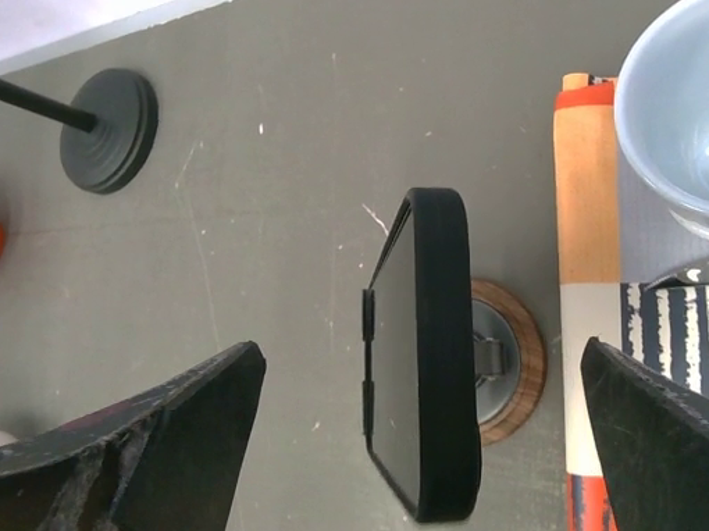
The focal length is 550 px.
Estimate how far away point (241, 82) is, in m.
0.422
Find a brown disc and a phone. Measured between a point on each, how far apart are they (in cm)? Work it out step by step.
Brown disc: pixel (496, 296), depth ~ 29.9 cm
Phone: pixel (419, 385), depth ~ 11.0 cm
Offset in the image plane ~ 3.9 cm
Depth offset = 29.9 - 11.0 = 18.9 cm
Total distance = sqrt(offset in the image plane**2 + depth offset**2) = sqrt(3.9**2 + 18.9**2) = 19.3 cm
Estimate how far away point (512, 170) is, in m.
0.314
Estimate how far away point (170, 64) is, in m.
0.463
